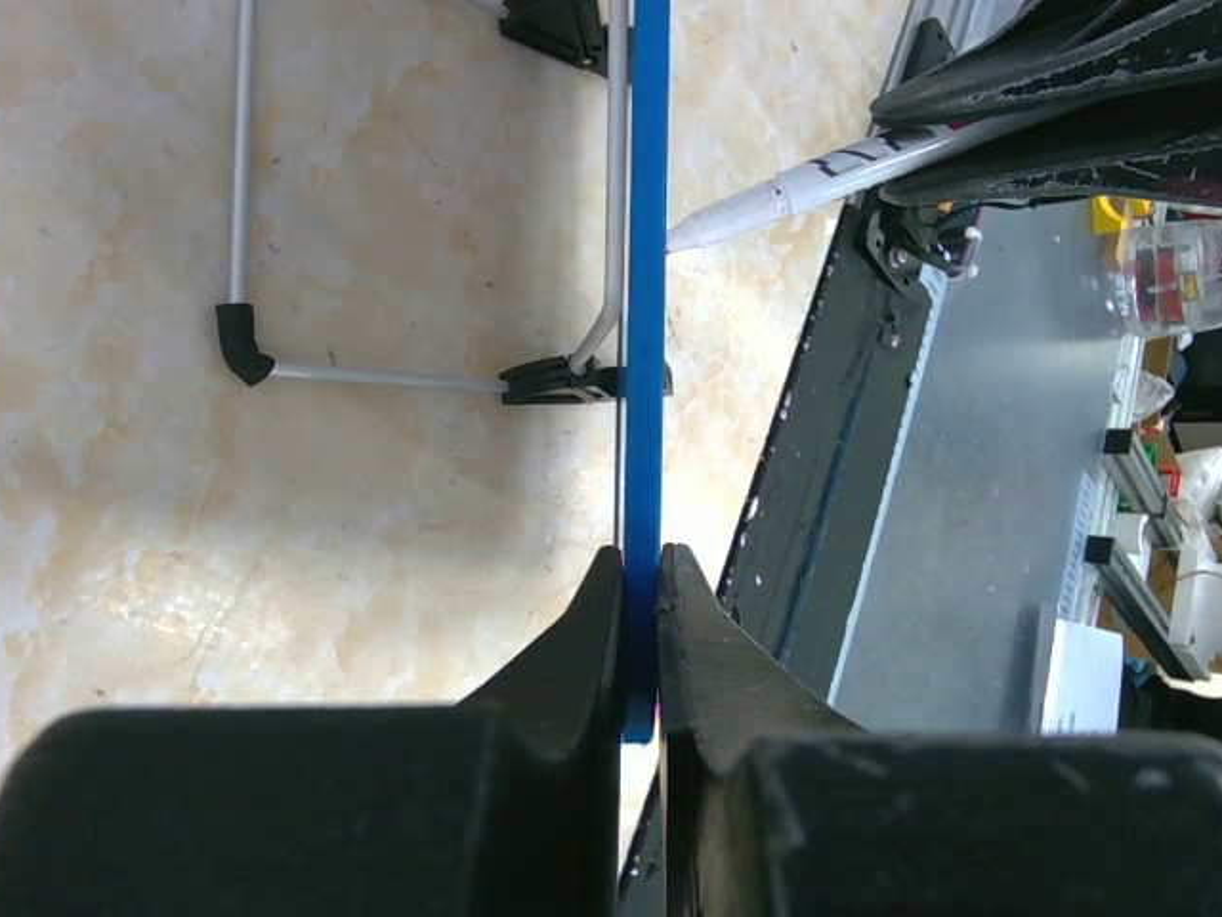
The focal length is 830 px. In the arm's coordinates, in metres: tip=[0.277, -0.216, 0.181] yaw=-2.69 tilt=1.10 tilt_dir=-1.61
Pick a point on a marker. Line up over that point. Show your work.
Marker: pixel (886, 153)
Where the gripper would land: (297, 529)
Gap right in the image ≈ 0.050 m
Gap up in the image ≈ 0.084 m
Image right, in the arm's axes = (cos(yaw), sin(yaw)) = (cos(-2.69), sin(-2.69)) = (-0.900, -0.436)
Image up, in the arm's axes = (-sin(yaw), cos(yaw)) = (0.436, -0.900)
Move = gap right × image right + gap up × image up = 0.050 × (-0.900, -0.436) + 0.084 × (0.436, -0.900) = (-0.008, -0.097) m
Target = tip + move = (0.277, -0.216) + (-0.008, -0.097) = (0.269, -0.313) m
Distance to move = √((-0.008)² + (-0.097)²) = 0.097 m
Lined up before moving (within 0.02 m)? 0.097 ≥ 0.02, so no
